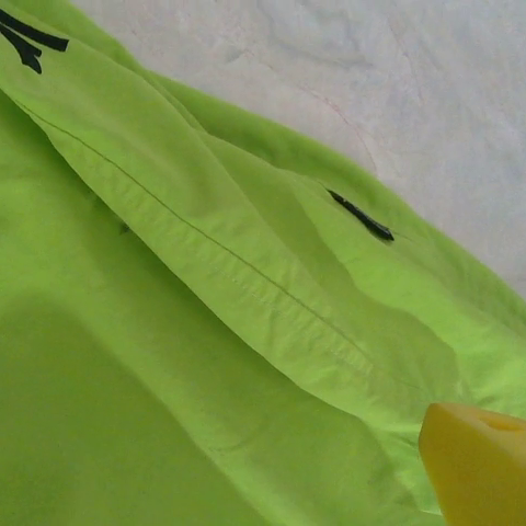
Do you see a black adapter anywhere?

nope

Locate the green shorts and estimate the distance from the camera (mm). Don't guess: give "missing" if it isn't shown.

(x=186, y=274), 161 millimeters

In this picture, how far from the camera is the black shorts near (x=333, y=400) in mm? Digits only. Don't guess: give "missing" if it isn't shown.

missing

